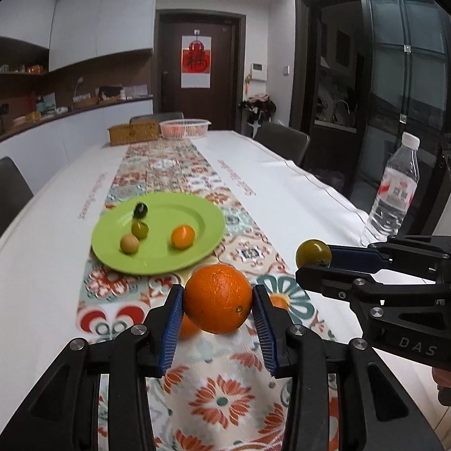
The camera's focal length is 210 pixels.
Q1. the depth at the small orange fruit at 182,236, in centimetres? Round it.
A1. About 30 cm.

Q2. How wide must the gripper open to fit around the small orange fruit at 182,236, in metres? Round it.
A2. About 0.04 m.

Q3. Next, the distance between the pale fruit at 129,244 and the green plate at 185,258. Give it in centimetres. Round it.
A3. About 9 cm.

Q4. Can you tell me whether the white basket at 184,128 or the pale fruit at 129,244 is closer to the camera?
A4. The pale fruit.

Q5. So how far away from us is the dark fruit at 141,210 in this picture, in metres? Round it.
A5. About 0.36 m.

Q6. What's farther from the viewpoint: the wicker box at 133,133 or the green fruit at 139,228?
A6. The wicker box.

